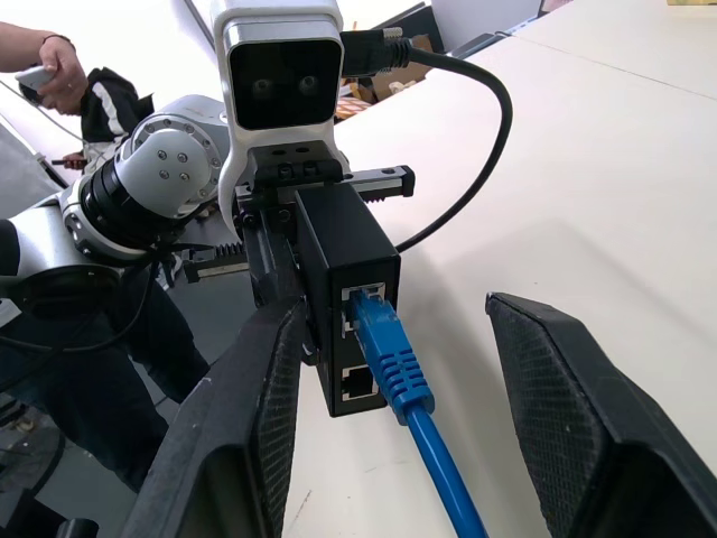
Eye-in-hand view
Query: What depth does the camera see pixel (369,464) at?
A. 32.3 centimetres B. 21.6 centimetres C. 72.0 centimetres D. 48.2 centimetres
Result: B
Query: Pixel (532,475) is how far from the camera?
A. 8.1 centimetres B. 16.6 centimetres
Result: A
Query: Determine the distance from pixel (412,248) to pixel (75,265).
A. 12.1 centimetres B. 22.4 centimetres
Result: B
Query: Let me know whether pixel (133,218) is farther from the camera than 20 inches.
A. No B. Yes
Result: A
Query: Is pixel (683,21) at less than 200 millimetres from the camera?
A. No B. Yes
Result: A
